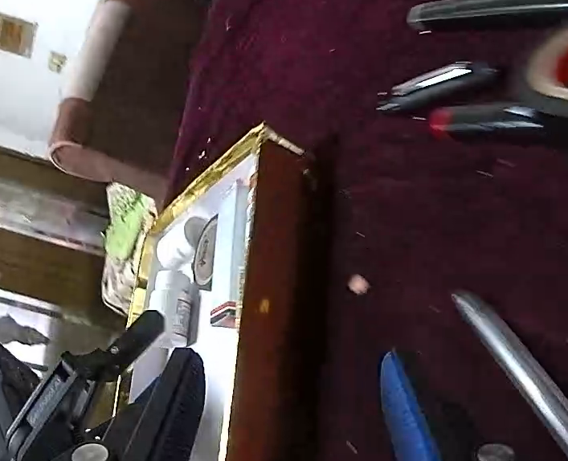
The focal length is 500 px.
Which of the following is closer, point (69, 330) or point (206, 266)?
point (206, 266)

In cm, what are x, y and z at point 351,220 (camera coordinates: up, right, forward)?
(0.5, 3.4, 24.9)

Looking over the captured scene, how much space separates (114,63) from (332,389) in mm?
1453

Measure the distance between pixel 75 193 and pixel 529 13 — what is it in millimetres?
3463

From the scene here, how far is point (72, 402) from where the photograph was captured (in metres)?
0.257

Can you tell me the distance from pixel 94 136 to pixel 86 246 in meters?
2.038

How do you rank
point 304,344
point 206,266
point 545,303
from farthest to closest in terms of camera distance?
point 206,266, point 304,344, point 545,303

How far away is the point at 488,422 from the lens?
0.148m

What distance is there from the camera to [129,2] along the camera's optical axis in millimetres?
1510

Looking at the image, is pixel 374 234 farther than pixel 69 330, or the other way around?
pixel 69 330

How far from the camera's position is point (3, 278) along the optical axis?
9.262ft

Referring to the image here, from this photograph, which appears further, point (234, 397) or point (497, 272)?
point (234, 397)

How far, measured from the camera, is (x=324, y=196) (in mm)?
278

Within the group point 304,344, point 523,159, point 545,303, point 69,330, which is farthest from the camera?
point 69,330

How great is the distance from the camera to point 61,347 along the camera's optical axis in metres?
2.905

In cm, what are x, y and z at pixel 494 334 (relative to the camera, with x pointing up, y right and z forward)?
(-3.4, 7.0, 15.3)

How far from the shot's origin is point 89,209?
3.285 metres

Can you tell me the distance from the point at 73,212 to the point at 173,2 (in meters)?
2.040

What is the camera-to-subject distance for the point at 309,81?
337 mm

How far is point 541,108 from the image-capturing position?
0.132m

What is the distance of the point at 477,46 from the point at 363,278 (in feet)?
0.391

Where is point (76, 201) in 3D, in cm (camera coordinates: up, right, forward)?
(20.1, -144.0, 324.5)

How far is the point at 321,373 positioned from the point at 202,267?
159mm
